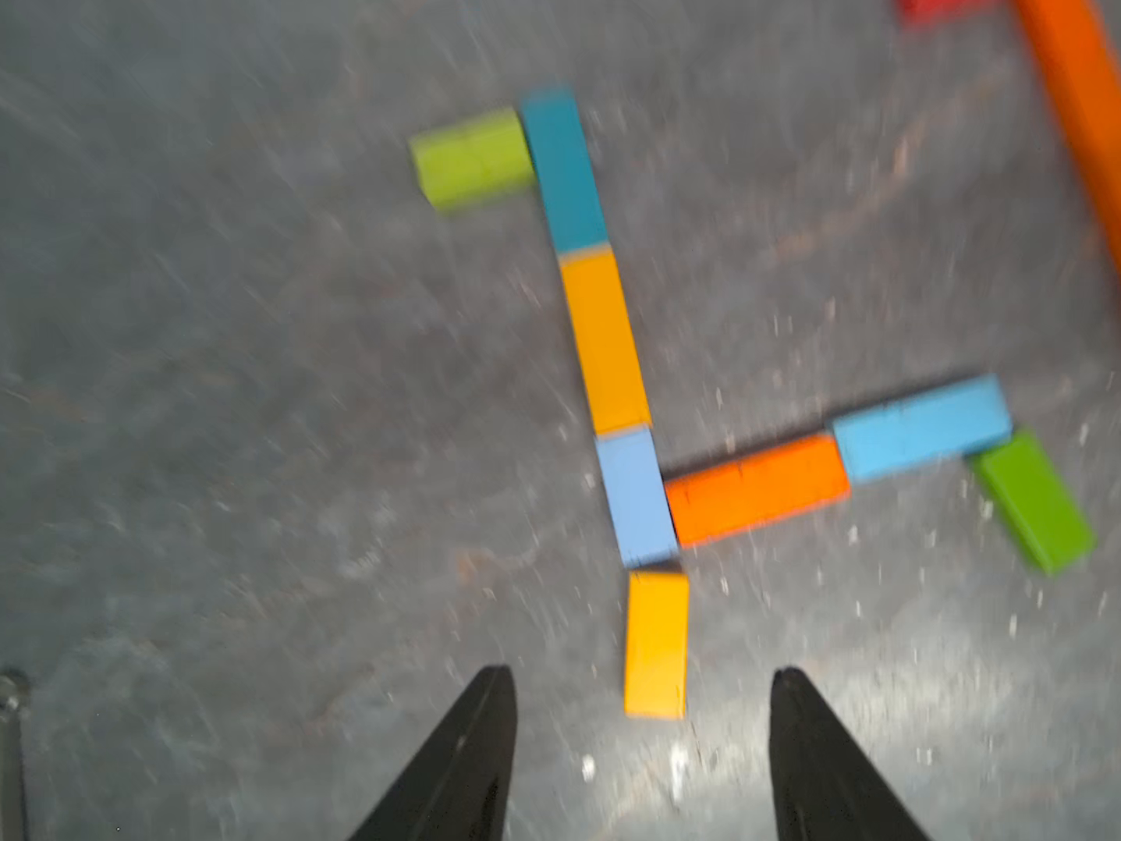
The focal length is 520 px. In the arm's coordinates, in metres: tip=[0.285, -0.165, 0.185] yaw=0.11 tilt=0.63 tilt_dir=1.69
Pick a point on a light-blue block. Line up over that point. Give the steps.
Light-blue block: pixel (635, 497)
Where the gripper would land: (639, 567)
Error right in the picture ≈ -0.002 m
Error up in the picture ≈ 0.032 m
Picture right, in the arm's axes = (cos(yaw), sin(yaw)) = (cos(0.11), sin(0.11)) = (0.994, 0.110)
Picture up, in the arm's axes = (-sin(yaw), cos(yaw)) = (-0.110, 0.994)
Move = error right × picture right + error up × picture up = -0.002 × (0.994, 0.110) + 0.032 × (-0.110, 0.994) = (-0.006, 0.032) m
New position = tip + move = (0.285, -0.165) + (-0.006, 0.032) = (0.279, -0.133) m
Length of the move = √((-0.006)² + 0.032²) = 0.033 m
Lined up already (within 0.02 m)? 0.033 ≥ 0.02, so no
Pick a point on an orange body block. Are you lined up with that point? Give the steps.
Orange body block: pixel (757, 487)
Where the gripper would land: (639, 567)
Error right in the picture ≈ 0.059 m
Error up in the picture ≈ 0.037 m
Picture right, in the arm's axes = (cos(yaw), sin(yaw)) = (cos(0.11), sin(0.11)) = (0.994, 0.110)
Picture up, in the arm's axes = (-sin(yaw), cos(yaw)) = (-0.110, 0.994)
Move = error right × picture right + error up × picture up = 0.059 × (0.994, 0.110) + 0.037 × (-0.110, 0.994) = (0.055, 0.043) m
New position = tip + move = (0.285, -0.165) + (0.055, 0.043) = (0.340, -0.122) m
Length of the move = √(0.055² + 0.043²) = 0.070 m
Lined up (within 0.02 m)? 0.070 ≥ 0.02, so no
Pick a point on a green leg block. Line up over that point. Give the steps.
Green leg block: pixel (1033, 501)
Where the gripper would land: (639, 567)
Error right in the picture ≈ 0.194 m
Error up in the picture ≈ 0.030 m
Picture right, in the arm's axes = (cos(yaw), sin(yaw)) = (cos(0.11), sin(0.11)) = (0.994, 0.110)
Picture up, in the arm's axes = (-sin(yaw), cos(yaw)) = (-0.110, 0.994)
Move = error right × picture right + error up × picture up = 0.194 × (0.994, 0.110) + 0.030 × (-0.110, 0.994) = (0.190, 0.051) m
New position = tip + move = (0.285, -0.165) + (0.190, 0.051) = (0.475, -0.114) m
Length of the move = √(0.190² + 0.051²) = 0.197 m
Lined up already (within 0.02 m)? 0.197 ≥ 0.02, so no
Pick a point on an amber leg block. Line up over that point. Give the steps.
Amber leg block: pixel (656, 644)
Where the gripper would land: (639, 567)
Error right in the picture ≈ 0.007 m
Error up in the picture ≈ -0.033 m
Picture right, in the arm's axes = (cos(yaw), sin(yaw)) = (cos(0.11), sin(0.11)) = (0.994, 0.110)
Picture up, in the arm's axes = (-sin(yaw), cos(yaw)) = (-0.110, 0.994)
Move = error right × picture right + error up × picture up = 0.007 × (0.994, 0.110) + (-0.033) × (-0.110, 0.994) = (0.011, -0.032) m
New position = tip + move = (0.285, -0.165) + (0.011, -0.032) = (0.296, -0.197) m
Length of the move = √(0.011² + (-0.032)²) = 0.034 m
Lined up already (within 0.02 m)? 0.034 ≥ 0.02, so no
